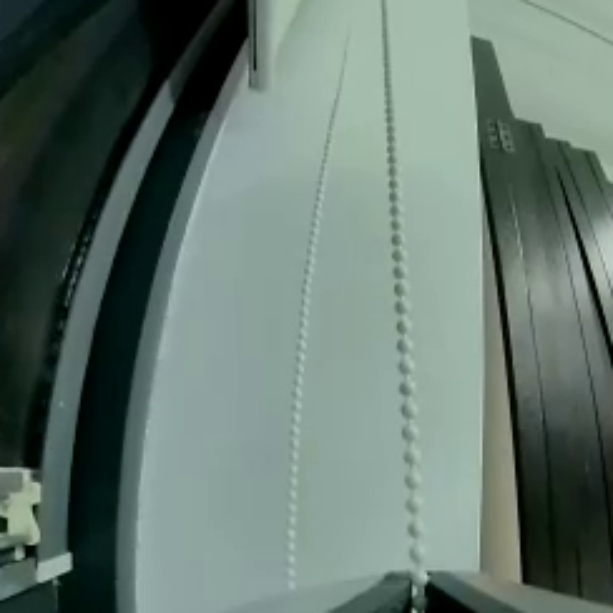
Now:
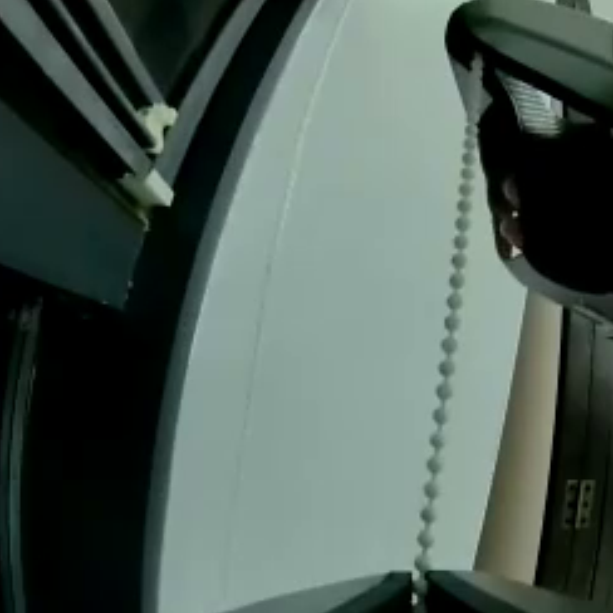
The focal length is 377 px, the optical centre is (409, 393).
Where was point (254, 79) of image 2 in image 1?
[125, 370]
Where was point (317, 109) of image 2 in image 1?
[211, 379]
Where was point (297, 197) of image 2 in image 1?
[209, 506]
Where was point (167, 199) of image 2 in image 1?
[66, 567]
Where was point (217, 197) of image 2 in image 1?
[120, 541]
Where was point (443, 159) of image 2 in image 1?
[368, 421]
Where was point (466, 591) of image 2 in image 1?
on the gripper
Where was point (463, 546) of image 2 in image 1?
out of view
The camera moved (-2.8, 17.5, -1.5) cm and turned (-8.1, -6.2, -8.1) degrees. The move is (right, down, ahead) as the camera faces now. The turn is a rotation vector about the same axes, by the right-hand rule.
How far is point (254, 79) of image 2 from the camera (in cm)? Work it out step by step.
In image 1: (125, 370)
Lens distortion: too large to triangulate
Estimated depth ≈ 22.8 cm
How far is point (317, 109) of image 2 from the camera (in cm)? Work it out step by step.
In image 1: (211, 379)
Lens distortion: too large to triangulate
Estimated depth ≈ 26.7 cm
